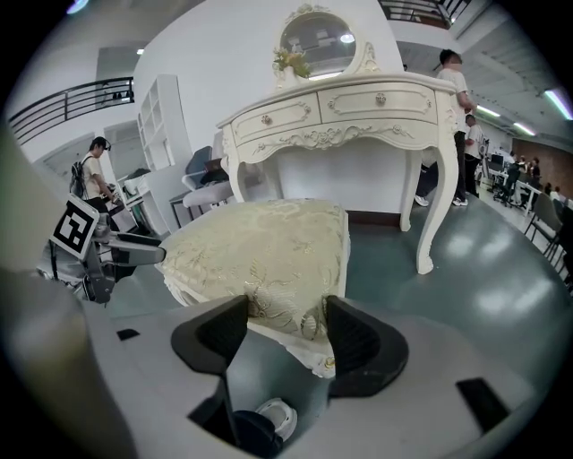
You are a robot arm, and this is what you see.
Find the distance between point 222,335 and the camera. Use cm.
6.2

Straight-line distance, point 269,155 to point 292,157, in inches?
17.6

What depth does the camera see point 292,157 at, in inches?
35.0

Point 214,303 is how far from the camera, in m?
0.074

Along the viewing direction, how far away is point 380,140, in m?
0.335

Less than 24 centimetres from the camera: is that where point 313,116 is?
no

